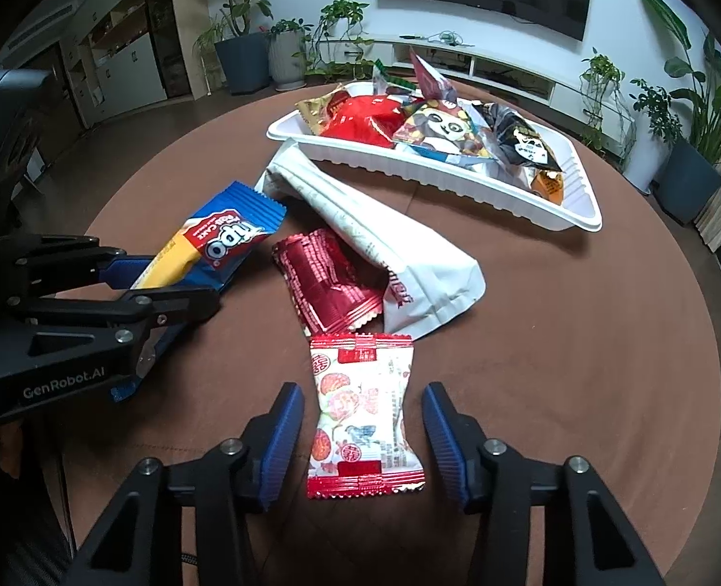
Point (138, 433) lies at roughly 10.9 cm from the camera.
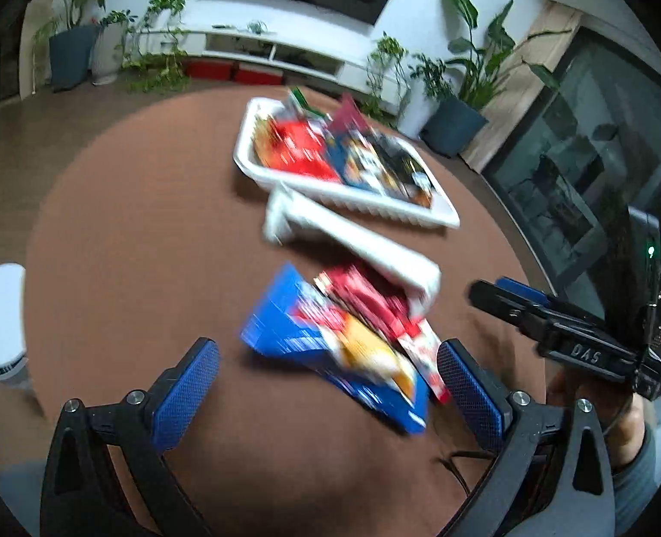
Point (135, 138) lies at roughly 22.8 cm from the camera.
